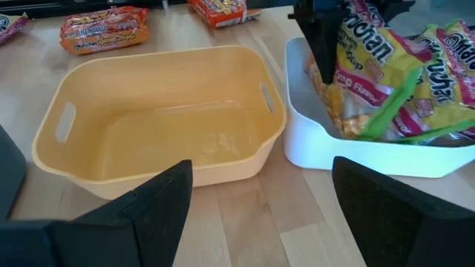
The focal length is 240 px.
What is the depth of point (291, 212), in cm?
23.4
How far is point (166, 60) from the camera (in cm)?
27.3
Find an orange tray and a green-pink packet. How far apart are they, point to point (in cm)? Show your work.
Orange tray: at (148, 63), depth ≈ 27.1 cm
Green-pink packet: at (364, 67), depth ≈ 20.1 cm
Difference in the image plane ≈ 20.7 cm
Depth difference = 27.1 − 20.1 = 7.0 cm
Straight-line distance = √(difference in the image plane² + depth difference²) = √(20.7² + 7.0²) = 21.9 cm
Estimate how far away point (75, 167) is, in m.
0.22
